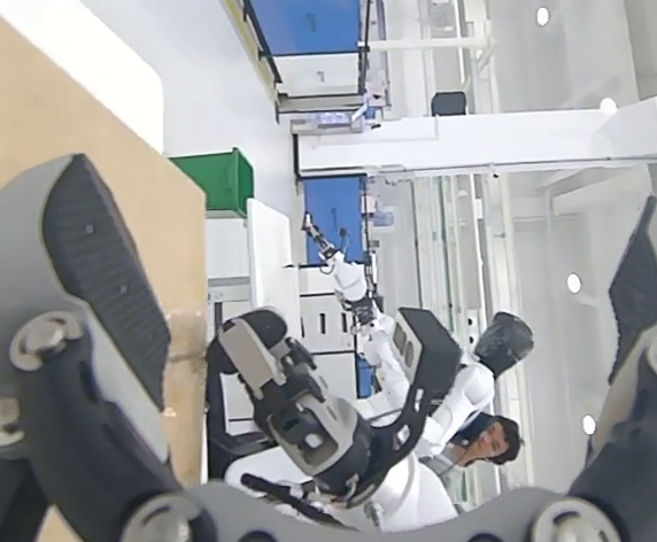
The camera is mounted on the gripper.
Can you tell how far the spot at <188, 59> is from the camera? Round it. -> 3.07 m
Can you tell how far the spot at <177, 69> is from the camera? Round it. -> 2.89 m
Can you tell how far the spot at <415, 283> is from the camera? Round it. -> 7.15 m
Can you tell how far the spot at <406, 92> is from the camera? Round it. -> 6.27 m
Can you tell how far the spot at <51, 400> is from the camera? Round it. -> 0.08 m
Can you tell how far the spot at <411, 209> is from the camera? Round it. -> 7.04 m
